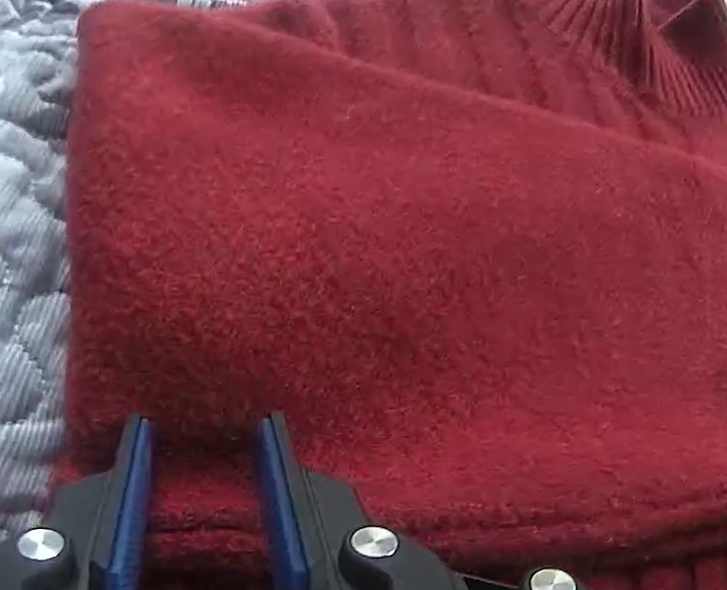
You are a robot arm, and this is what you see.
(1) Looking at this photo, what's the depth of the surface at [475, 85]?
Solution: 8.4 inches.
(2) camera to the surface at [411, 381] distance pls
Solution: It's about 5.3 inches away.
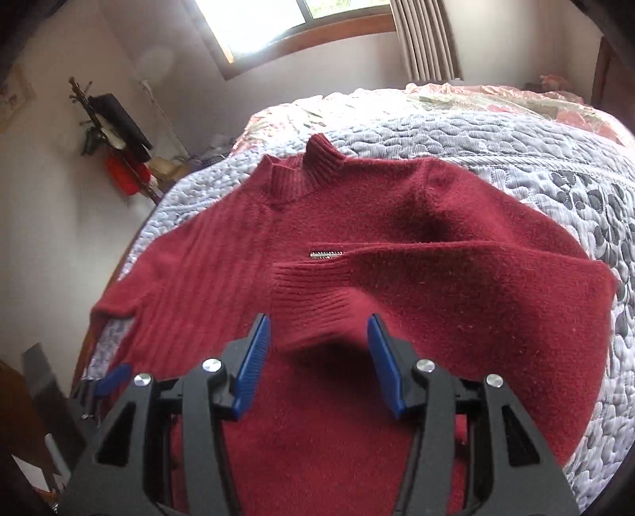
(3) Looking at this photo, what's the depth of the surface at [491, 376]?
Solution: 2.5 inches.
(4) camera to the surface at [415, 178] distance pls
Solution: It's about 7.9 inches away.
